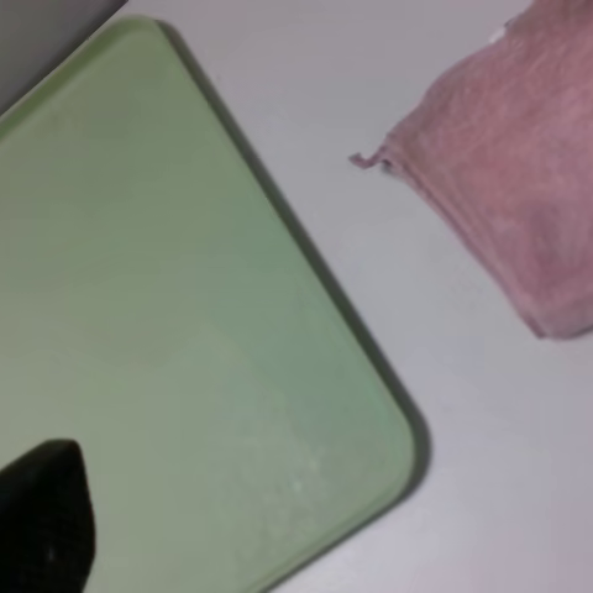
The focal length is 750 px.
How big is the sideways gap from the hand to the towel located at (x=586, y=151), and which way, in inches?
4.3 to the right

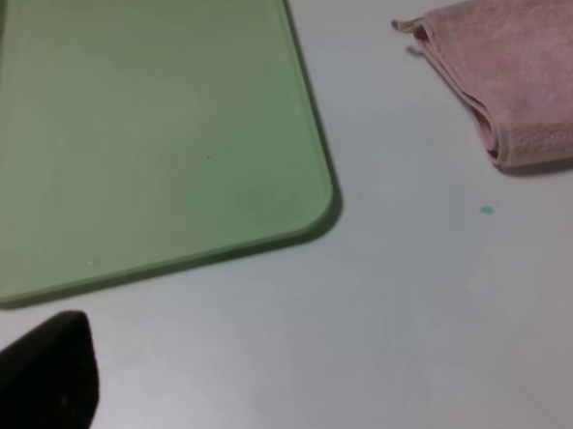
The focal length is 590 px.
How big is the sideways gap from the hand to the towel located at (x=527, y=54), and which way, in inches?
6.3 to the right

